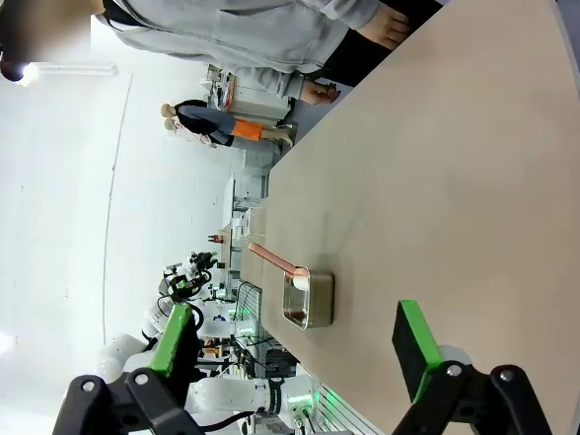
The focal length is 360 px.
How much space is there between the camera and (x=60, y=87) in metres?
4.440

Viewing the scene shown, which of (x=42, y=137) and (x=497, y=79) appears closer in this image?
(x=497, y=79)

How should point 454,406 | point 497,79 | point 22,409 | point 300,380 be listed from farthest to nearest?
point 22,409 > point 300,380 > point 497,79 > point 454,406

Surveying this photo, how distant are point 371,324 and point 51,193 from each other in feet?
16.913

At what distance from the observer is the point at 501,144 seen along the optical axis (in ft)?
1.032

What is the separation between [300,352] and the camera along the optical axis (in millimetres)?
851

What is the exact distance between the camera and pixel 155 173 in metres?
4.816

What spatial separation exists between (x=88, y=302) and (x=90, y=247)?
0.763 meters

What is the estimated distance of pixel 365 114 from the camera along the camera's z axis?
2.052 feet

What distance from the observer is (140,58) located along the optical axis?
481.8 centimetres

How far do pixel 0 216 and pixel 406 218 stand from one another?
219.67 inches

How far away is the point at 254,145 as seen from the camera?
4792 millimetres

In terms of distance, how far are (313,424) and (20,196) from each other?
510.1cm

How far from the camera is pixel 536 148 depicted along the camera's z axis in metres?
0.270

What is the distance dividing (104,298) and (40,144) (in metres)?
2.428

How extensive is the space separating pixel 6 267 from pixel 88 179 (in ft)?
5.992

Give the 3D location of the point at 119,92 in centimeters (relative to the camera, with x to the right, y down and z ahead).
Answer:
(-255.8, -187.1, 474.1)

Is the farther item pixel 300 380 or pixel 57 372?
pixel 57 372

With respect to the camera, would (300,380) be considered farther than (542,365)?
Yes

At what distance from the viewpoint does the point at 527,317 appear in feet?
0.866

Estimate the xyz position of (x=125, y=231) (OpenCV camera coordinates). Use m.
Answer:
(-2.268, 0.188, 4.603)

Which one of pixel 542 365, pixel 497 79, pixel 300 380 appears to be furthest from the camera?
pixel 300 380

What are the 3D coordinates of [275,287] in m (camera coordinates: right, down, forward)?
(-0.046, 0.224, 1.136)
